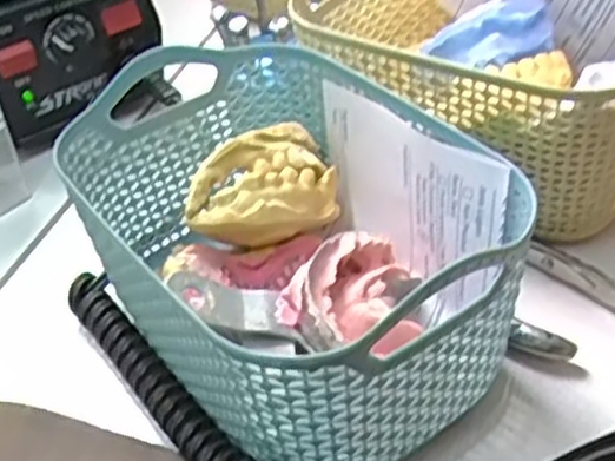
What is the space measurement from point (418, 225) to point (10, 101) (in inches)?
9.30

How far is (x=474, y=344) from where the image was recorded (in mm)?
276

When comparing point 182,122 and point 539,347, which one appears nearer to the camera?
point 539,347

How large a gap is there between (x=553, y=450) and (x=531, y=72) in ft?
0.546

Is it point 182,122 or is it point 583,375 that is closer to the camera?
point 583,375

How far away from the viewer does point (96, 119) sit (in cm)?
33.8

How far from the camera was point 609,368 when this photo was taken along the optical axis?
326 mm

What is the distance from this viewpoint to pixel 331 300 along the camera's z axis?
309mm

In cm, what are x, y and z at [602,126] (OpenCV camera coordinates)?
(11.2, -3.9, 32.9)

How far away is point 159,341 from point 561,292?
0.543 feet

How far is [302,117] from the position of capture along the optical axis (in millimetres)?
381

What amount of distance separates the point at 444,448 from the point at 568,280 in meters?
0.097

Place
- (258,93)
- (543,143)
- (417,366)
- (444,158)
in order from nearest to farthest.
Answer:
(417,366), (444,158), (543,143), (258,93)

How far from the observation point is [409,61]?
0.351 metres

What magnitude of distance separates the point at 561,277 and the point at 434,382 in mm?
112

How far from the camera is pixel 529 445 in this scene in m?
0.300

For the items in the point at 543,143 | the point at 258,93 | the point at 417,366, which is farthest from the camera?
the point at 258,93

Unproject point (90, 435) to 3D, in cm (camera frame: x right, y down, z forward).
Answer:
(-8.0, 7.6, 31.6)

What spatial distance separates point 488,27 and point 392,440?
0.632ft

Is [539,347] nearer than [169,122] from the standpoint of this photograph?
Yes

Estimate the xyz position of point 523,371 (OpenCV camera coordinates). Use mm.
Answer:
(82, 54, 327)

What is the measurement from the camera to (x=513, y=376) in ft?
1.069

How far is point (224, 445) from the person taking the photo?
290 millimetres
